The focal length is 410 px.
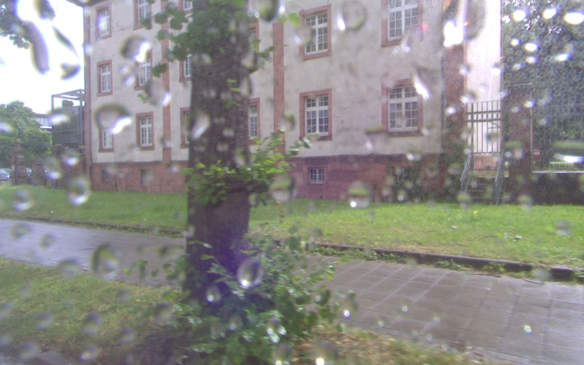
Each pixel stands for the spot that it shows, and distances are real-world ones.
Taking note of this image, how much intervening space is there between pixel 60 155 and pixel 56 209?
1703 centimetres

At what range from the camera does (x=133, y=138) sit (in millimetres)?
24170

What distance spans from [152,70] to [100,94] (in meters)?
25.5

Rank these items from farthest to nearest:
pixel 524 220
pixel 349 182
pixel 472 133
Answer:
1. pixel 349 182
2. pixel 472 133
3. pixel 524 220

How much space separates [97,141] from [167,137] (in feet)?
22.1

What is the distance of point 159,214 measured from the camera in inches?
431

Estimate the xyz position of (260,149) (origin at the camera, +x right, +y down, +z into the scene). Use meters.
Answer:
(-0.26, -0.26, 3.39)

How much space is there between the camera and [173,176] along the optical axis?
72.9 feet

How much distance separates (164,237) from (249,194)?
582 cm

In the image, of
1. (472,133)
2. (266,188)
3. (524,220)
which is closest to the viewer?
(266,188)

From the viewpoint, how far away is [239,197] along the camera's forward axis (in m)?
3.11

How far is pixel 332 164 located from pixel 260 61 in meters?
13.4

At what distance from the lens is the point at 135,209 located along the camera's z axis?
41.3ft

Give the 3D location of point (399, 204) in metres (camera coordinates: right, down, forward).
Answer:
(3.38, 0.67, 12.66)

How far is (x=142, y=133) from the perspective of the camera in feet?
78.6

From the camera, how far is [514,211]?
33.2 feet

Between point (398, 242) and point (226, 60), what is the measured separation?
174 inches

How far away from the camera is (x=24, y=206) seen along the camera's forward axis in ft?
47.7

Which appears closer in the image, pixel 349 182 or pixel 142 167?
pixel 349 182

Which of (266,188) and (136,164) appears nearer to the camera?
(266,188)

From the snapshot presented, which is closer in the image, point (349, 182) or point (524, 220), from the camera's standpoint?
point (524, 220)

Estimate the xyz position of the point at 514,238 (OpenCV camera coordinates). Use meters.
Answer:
(3.58, 0.86, 6.39)

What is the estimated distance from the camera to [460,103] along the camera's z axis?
13.7 meters
